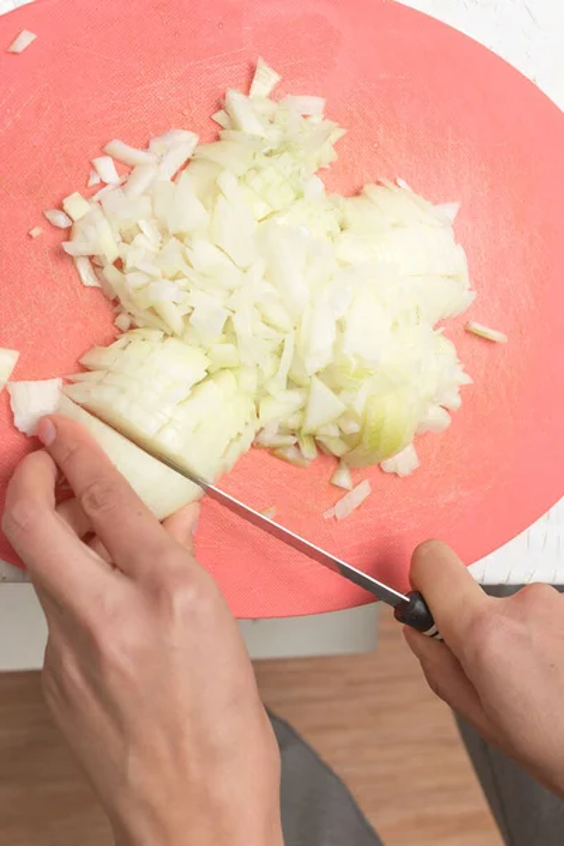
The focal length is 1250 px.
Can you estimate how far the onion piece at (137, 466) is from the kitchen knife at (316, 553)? Around 91 mm, point to point.
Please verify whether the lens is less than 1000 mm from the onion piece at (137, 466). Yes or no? yes
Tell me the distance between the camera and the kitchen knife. Looks like 562 mm.
